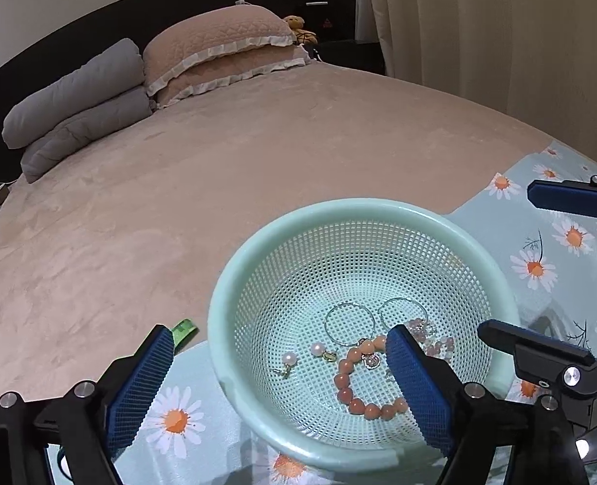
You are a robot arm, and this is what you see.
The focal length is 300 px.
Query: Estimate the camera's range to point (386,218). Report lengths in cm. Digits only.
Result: 25.0
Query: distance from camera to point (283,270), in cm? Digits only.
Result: 25.4
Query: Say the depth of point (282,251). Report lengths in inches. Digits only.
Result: 9.6
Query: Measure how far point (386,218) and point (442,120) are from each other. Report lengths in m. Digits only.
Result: 0.455
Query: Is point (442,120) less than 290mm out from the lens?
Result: nope
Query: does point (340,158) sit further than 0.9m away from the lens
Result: nope
